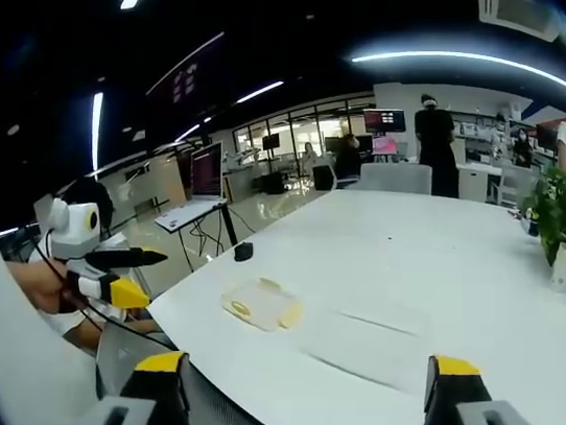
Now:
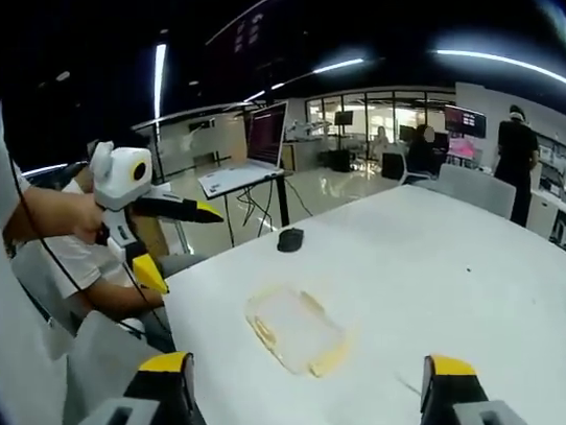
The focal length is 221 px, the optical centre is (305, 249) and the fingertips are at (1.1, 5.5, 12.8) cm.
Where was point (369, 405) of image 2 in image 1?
[327, 335]
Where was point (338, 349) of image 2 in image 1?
[296, 308]
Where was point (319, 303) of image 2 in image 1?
[275, 282]
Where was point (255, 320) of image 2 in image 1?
[231, 304]
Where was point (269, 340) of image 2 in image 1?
[245, 314]
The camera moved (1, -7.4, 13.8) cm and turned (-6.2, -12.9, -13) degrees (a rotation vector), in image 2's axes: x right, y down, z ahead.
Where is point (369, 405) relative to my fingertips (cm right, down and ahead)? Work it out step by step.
In image 1: (327, 335)
Lens distortion: too large to triangulate
Estimated depth ~ 22.2 cm
Right of the camera ~ 8.2 cm
Down from the camera ~ 20.0 cm
From the fingertips = (right, down, depth) - fingertips = (8.2, 20.0, 22.2) - (1.1, 5.5, 12.8) = (7.1, 14.5, 9.4) cm
Between the fingers? no
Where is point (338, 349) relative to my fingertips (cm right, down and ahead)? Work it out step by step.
In image 1: (296, 308)
Lens distortion: too large to triangulate
Estimated depth ~ 30.5 cm
Right of the camera ~ 5.1 cm
Down from the camera ~ 15.0 cm
From the fingertips = (right, down, depth) - fingertips = (5.1, 15.0, 30.5) - (1.1, 5.5, 12.8) = (4.0, 9.5, 17.7) cm
Between the fingers? no
